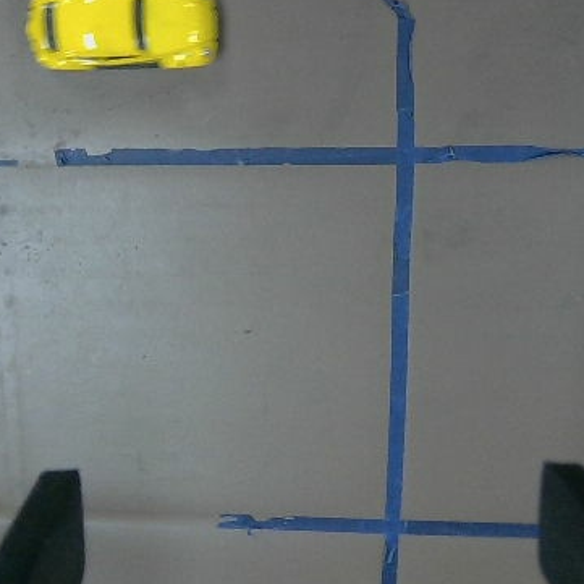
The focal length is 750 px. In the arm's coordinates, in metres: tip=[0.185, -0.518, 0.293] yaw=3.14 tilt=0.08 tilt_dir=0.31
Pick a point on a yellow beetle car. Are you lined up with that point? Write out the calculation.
Yellow beetle car: at (80, 29)
Spot straight below the gripper: (310, 249)
Offset right in the image: about -0.129 m
Offset up in the image: about 0.131 m
Image right, in the arm's axes = (cos(yaw), sin(yaw)) = (cos(3.14), sin(3.14)) = (-1.000, 0.002)
Image up, in the arm's axes = (-sin(yaw), cos(yaw)) = (-0.002, -1.000)
Move = offset right * image right + offset up * image up = -0.129 * (-1.000, 0.002) + 0.131 * (-0.002, -1.000) = (0.129, -0.131) m
Target = tip + move = (0.185, -0.518) + (0.129, -0.131) = (0.314, -0.649) m
Length of the move = sqrt(0.129^2 + (-0.131)^2) = 0.184 m
Lined up (within 0.02 m)? 0.184 >= 0.02, so no
